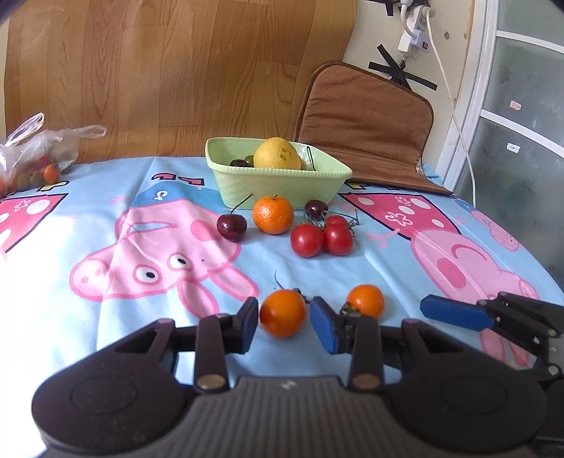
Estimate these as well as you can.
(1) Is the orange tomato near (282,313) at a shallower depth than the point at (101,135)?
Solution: Yes
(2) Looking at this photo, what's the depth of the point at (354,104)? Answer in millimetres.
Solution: 506 mm
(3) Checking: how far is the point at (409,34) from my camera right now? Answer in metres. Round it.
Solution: 0.38 m
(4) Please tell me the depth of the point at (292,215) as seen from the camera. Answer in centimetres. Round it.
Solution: 26 cm
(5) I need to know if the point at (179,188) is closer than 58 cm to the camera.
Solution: Yes
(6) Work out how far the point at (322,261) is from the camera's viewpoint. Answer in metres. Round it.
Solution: 0.24 m
